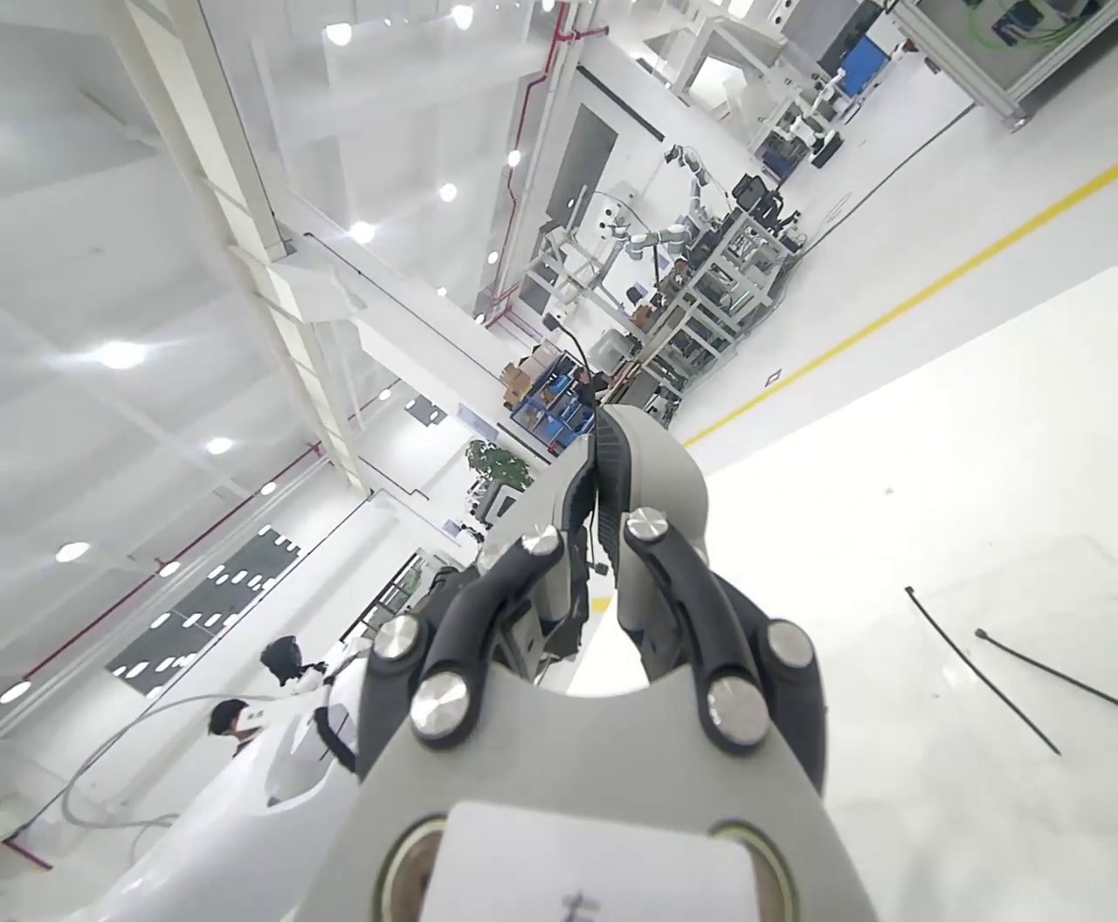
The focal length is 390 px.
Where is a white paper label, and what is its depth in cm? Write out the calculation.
Pixel: (507, 863)
Endpoints: (436, 861), (751, 861)
Apparent size = 751 - 436 = 315 px
Physical size ≈ 4.0 cm
Depth = focal length × physical size / apparent size = 390 × 4.0 / 315 = 5.0 cm
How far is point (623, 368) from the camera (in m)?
4.743
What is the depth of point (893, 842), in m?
0.215
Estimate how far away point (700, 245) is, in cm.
417.9
